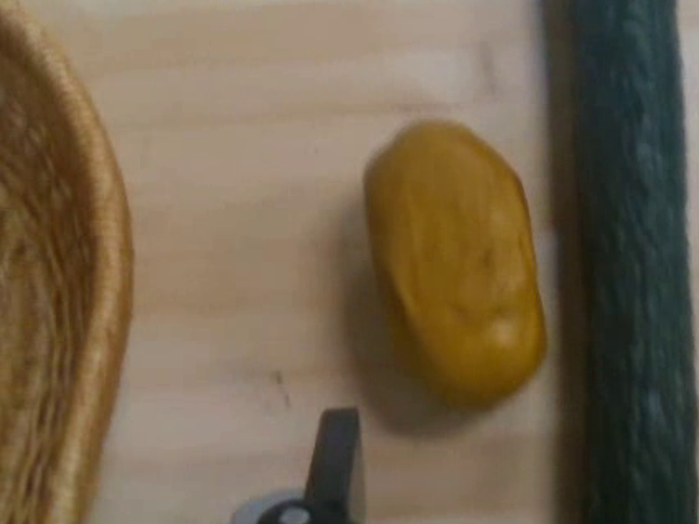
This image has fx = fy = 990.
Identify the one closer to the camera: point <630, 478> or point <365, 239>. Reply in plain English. Point <630, 478>, it seems.
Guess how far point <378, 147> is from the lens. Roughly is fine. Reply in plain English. Approximately 0.36 m.
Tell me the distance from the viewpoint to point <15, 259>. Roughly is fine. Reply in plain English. The camera is 0.35 m from point <15, 259>.
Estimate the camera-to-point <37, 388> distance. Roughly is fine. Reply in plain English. Roughly 0.33 m from the viewpoint.
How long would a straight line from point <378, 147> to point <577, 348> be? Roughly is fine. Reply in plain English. About 0.10 m.
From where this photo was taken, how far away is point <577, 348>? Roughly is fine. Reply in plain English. 0.34 m.
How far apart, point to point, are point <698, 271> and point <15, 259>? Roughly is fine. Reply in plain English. About 0.23 m, straight-line.
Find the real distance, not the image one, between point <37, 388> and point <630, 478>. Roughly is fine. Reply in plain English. About 0.19 m.
